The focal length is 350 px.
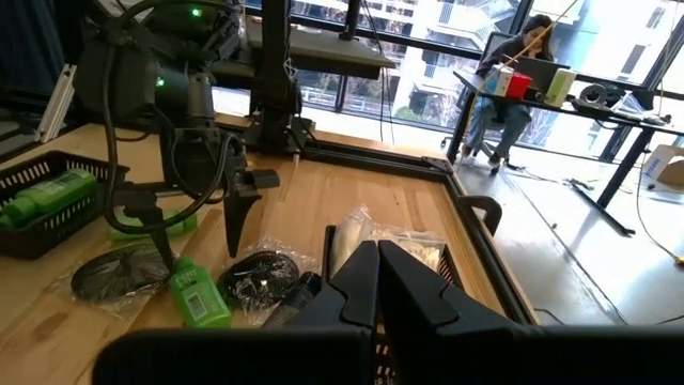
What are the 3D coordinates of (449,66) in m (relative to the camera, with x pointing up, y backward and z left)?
(1.228, -3.380, -0.982)

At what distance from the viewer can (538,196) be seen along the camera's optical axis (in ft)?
9.515

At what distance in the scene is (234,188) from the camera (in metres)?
0.385

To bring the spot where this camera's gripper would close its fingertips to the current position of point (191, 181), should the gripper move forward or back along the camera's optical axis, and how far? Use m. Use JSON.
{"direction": "forward", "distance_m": 0.228}

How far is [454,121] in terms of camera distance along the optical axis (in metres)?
3.582

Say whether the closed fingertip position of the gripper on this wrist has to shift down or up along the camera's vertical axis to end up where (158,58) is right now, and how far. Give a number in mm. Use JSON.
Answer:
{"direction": "up", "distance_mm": 134}

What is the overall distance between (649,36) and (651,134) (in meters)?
1.456

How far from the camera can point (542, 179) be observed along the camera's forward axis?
3.234 metres

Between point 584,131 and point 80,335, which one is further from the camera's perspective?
point 584,131

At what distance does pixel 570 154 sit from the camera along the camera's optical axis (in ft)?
11.951

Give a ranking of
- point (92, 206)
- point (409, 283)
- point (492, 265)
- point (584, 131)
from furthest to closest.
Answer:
1. point (584, 131)
2. point (492, 265)
3. point (92, 206)
4. point (409, 283)

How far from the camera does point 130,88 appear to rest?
0.901 ft

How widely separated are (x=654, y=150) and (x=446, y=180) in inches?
157.26

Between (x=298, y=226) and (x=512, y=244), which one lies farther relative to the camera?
(x=512, y=244)

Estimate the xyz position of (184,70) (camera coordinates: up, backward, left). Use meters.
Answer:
(0.117, -0.330, 0.158)

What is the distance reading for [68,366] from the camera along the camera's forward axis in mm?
284

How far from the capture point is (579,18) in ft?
10.591

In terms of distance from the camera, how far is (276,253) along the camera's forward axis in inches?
17.45

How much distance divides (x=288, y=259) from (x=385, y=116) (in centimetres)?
333.1

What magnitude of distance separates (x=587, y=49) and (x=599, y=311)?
2752mm

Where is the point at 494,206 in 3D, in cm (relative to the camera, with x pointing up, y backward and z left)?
(-2.6, -61.6, -25.9)

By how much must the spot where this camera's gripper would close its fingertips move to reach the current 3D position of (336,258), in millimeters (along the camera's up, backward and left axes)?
(-52, -263, 24)

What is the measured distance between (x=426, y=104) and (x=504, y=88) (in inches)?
56.30

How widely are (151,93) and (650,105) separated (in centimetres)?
343.2

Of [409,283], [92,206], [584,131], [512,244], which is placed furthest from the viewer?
[584,131]

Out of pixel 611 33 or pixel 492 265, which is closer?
pixel 492 265

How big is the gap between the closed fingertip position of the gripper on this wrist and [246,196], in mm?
306
